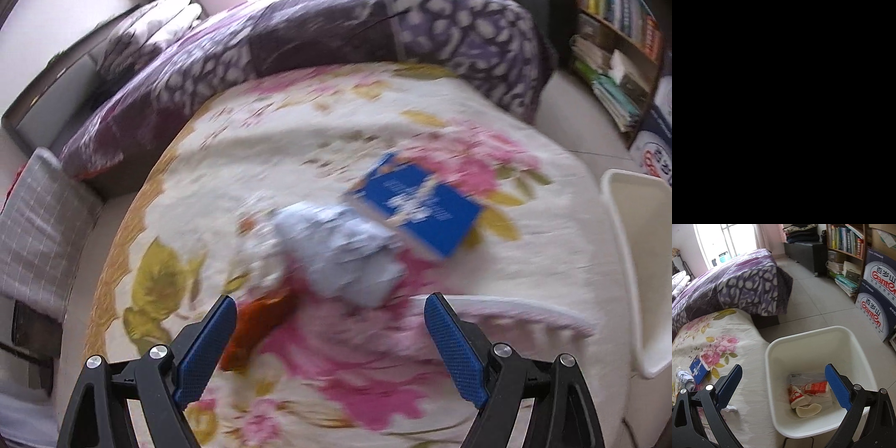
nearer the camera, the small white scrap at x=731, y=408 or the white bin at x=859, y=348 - the small white scrap
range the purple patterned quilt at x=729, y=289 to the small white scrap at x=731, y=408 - 45 cm
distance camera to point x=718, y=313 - 39 cm
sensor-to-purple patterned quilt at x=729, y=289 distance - 39 cm
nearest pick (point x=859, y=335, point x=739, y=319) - point x=739, y=319
